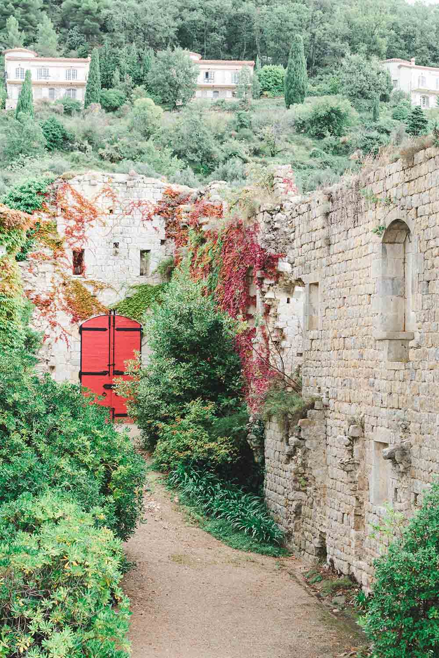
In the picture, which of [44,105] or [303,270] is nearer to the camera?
[303,270]

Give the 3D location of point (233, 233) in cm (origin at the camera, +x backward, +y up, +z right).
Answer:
(-1551, 191, 28)

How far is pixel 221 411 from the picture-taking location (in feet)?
47.6

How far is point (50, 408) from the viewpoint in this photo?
29.0ft

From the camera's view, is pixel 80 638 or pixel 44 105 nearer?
pixel 80 638

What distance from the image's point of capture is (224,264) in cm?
1595

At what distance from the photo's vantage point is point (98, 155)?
1791 inches

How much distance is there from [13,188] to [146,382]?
794 cm

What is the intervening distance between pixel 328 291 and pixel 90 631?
6.04 metres

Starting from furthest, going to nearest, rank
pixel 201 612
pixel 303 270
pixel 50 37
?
pixel 50 37 > pixel 303 270 > pixel 201 612

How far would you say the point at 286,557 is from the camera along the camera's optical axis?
11.2 m

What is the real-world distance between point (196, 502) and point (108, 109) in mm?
51905

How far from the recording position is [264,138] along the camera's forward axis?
50.5 m

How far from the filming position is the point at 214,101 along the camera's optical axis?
6412 centimetres

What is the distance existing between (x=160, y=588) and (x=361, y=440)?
2974 millimetres

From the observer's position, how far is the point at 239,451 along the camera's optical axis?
44.3ft

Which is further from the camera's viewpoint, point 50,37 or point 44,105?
point 50,37

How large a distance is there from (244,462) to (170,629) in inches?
230

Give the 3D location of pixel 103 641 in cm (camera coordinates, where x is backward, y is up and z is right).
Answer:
(-568, -229, -85)

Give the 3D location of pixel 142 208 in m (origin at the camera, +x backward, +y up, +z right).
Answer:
(-20.55, 3.20, -2.05)

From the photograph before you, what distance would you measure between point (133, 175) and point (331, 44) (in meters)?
58.5

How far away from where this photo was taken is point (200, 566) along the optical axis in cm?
1027

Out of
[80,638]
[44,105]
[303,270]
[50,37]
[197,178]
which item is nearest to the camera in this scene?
[80,638]
